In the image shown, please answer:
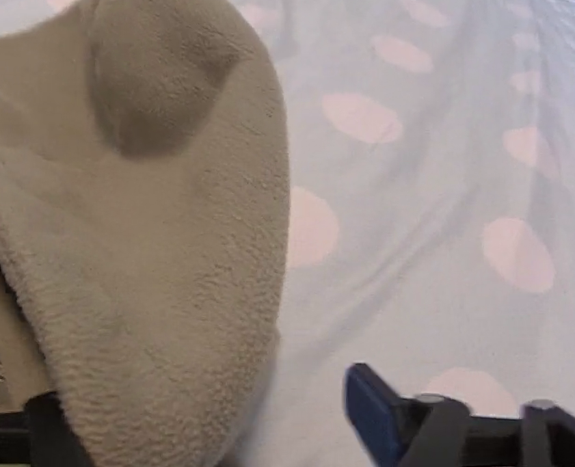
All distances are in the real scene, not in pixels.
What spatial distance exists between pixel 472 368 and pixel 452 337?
0.025 m

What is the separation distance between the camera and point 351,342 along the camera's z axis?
0.976 ft

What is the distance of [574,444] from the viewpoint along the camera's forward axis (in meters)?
0.073

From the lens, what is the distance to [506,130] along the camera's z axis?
485 millimetres

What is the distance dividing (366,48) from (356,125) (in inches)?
5.60

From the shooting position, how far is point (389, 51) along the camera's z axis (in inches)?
20.81

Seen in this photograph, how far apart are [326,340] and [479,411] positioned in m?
0.106

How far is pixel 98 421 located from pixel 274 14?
1.730 feet

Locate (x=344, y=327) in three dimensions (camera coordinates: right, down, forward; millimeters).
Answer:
(34, 56, 303)

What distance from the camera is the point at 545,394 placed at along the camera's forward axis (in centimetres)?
30.2

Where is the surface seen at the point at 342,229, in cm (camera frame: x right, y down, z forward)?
(3.8, -0.3, 35.2)

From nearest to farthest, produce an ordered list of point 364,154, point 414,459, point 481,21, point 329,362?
point 414,459
point 329,362
point 364,154
point 481,21

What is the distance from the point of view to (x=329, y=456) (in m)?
0.250

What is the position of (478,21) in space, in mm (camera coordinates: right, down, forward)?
(281, -306, 662)

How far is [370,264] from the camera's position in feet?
1.106

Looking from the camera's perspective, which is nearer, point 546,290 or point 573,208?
point 546,290

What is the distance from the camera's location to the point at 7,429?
7.1 centimetres

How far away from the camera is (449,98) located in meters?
0.495

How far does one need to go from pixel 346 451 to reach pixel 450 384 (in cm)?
8.2

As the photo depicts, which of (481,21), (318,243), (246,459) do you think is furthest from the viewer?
(481,21)

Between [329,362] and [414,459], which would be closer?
[414,459]

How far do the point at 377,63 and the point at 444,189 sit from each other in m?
0.175

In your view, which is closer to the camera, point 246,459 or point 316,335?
point 246,459
